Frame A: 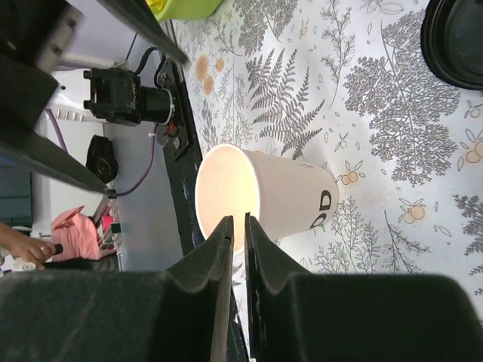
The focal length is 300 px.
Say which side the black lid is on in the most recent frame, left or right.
Right.
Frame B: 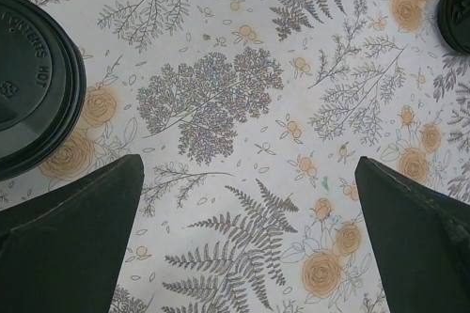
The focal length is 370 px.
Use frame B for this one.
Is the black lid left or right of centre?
Left.
